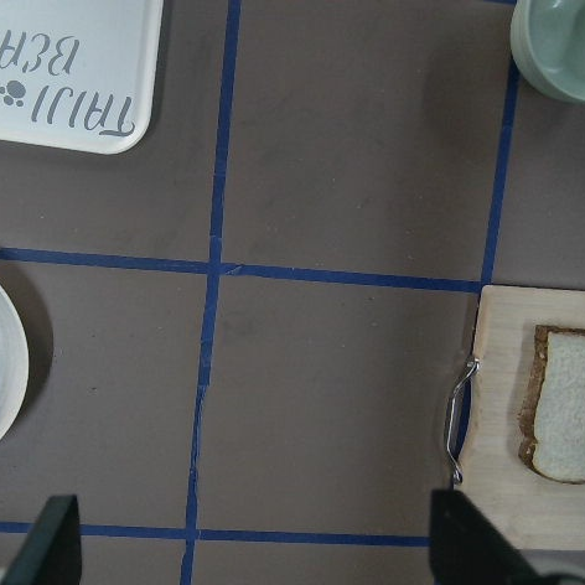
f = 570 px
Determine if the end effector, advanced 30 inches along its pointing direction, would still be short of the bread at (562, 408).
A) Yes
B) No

B

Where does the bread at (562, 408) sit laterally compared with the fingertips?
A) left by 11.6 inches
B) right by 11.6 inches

B

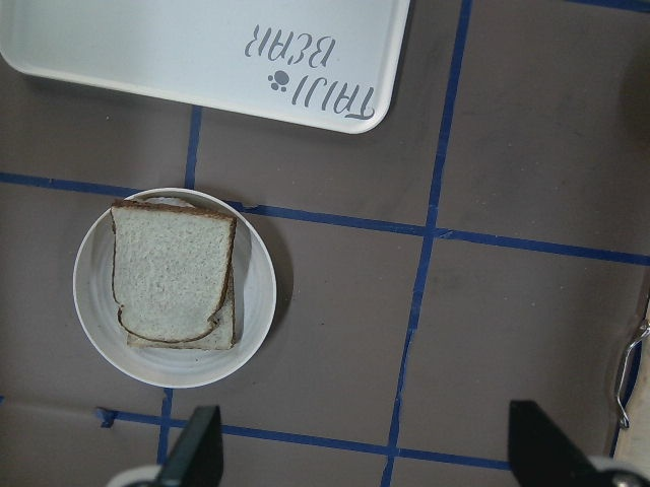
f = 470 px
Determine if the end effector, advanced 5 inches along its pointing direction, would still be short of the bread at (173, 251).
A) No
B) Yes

B

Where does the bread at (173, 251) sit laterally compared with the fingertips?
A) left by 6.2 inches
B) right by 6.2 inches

A

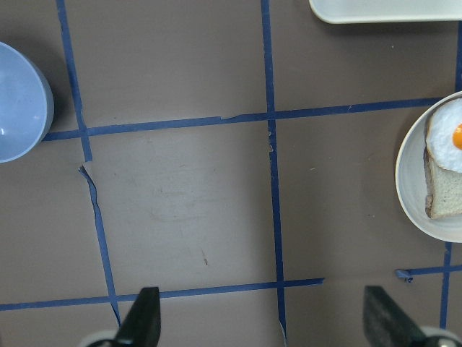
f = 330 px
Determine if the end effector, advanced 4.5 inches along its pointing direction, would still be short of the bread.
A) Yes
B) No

A

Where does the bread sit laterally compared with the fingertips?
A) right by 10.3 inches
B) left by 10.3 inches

A

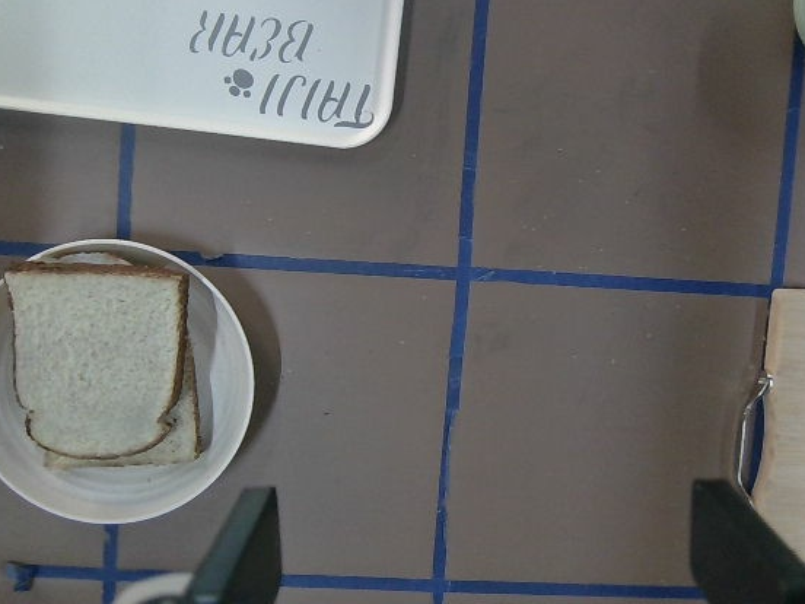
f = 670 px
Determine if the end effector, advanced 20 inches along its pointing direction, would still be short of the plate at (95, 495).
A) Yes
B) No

B

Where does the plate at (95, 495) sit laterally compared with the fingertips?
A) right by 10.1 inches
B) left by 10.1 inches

B

